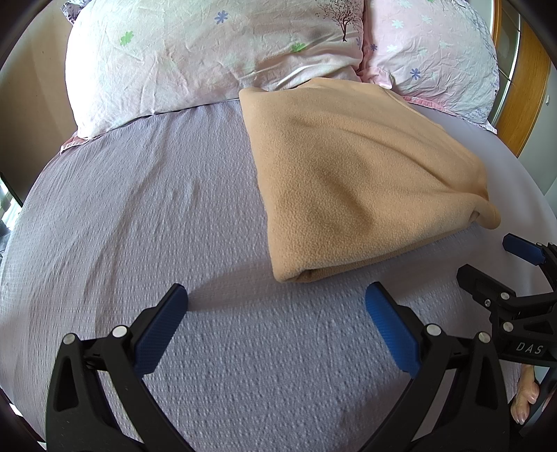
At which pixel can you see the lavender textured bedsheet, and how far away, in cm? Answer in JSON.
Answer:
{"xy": [139, 226], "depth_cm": 14.2}

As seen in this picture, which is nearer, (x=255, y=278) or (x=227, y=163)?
(x=255, y=278)

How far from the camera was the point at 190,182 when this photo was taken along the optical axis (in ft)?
0.548

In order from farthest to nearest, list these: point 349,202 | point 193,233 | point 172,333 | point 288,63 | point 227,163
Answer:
point 288,63, point 227,163, point 193,233, point 349,202, point 172,333

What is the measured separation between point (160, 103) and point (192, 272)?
10.31 inches

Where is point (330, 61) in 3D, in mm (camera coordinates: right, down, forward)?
(79, -251, 243)

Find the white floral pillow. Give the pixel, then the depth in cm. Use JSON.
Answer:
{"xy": [194, 51], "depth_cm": 18.9}

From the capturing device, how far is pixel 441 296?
110mm

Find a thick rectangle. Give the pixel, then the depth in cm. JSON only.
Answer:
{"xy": [355, 180], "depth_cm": 11.9}

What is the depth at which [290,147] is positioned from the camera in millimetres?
127

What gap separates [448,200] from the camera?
0.352ft

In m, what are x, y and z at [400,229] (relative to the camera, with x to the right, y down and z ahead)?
(0.069, 0.001, 0.106)

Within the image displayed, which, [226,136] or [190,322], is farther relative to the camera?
[226,136]

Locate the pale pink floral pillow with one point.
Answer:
(428, 45)

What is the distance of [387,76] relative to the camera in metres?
0.274

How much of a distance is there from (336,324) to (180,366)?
9.0 centimetres

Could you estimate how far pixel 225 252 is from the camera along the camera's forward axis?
130 mm

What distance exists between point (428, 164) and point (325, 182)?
0.281 ft

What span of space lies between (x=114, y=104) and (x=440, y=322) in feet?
1.446

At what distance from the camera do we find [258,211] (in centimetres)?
14.8

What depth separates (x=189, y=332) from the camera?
0.101m
